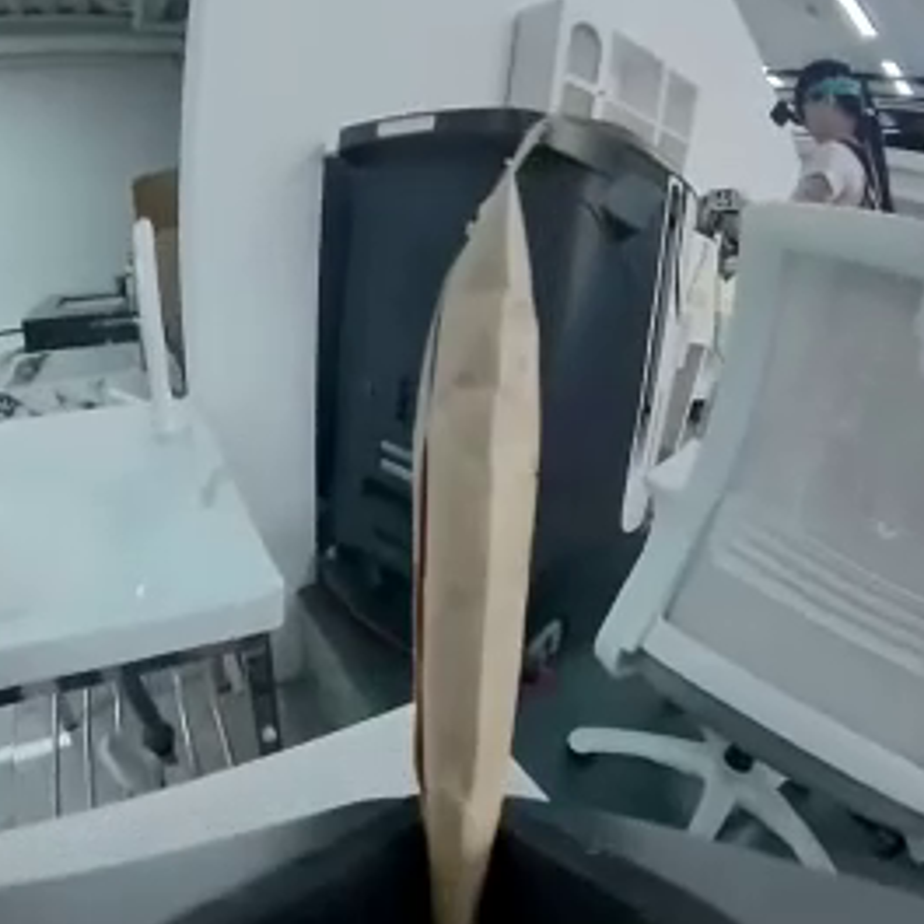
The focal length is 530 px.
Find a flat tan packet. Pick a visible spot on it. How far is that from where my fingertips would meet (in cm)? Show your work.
Where the fingertips would meet: at (423, 787), depth ≈ 10.7 cm
Flat tan packet: at (474, 568), depth ≈ 7.7 cm
Forward = object depth - fingertip depth = 7.7 - 10.7 = -3.0 cm
Right of the fingertips ≈ 1.0 cm
Down from the fingertips ≈ -4.9 cm
Distance = √(forward² + right² + down²) = √((-3.0)² + 1.0² + (-4.9)²) = 5.8 cm
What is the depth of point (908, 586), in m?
0.412
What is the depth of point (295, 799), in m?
0.330
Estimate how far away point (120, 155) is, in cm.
221.6
